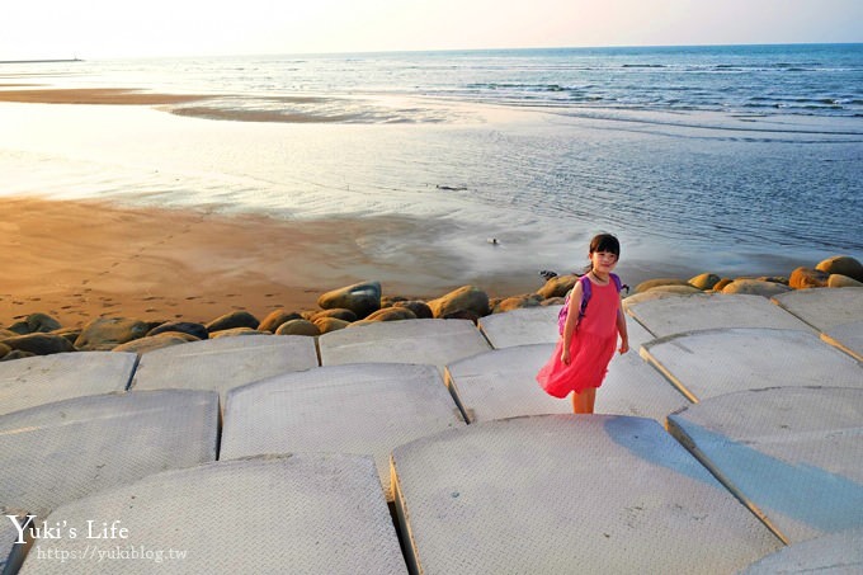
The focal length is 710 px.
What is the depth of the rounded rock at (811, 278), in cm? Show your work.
Opposite edges: (788, 278), (828, 278)
True span ≈ 37.1 cm
Span in pixels = 828 − 788 = 40 px
Distance from the camera = focal length × true span / span in pixels = 710 × 37.1 / 40 = 658.5 cm
